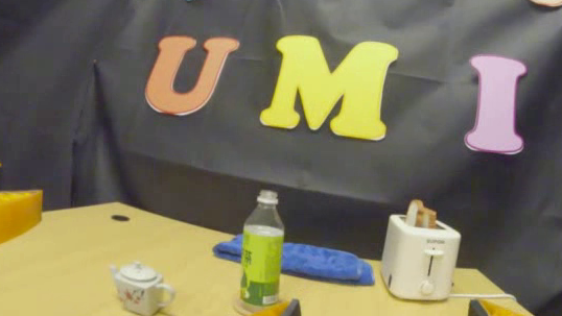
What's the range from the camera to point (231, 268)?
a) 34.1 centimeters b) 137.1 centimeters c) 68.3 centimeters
c

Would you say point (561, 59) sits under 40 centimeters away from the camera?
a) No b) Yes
a

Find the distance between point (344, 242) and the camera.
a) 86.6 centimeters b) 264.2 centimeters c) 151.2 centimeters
a

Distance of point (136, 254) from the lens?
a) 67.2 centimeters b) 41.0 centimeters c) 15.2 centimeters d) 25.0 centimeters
a

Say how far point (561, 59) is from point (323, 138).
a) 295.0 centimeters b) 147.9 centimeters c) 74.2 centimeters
c

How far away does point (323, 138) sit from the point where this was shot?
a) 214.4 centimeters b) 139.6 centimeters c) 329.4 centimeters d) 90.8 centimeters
d

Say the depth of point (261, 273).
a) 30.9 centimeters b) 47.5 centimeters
b

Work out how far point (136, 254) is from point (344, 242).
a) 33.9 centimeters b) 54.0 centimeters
b

